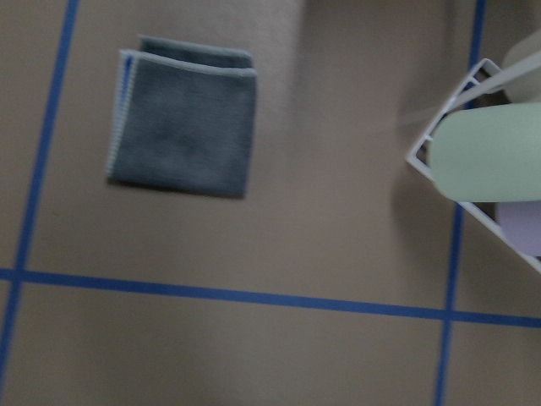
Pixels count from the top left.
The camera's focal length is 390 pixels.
**Measure the straight-line distance from the surface at x=149, y=44 to the spot near x=419, y=156. Give it in centimetres.**
28.1 cm

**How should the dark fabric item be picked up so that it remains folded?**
Grip all layers together and lift gently.

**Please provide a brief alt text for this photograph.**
Folded dark cloth on a surface with blue lines

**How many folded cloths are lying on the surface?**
There is one folded cloth on the surface.

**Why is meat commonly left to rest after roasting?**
Resting allows the meat to retain more of its juices when it is carved.

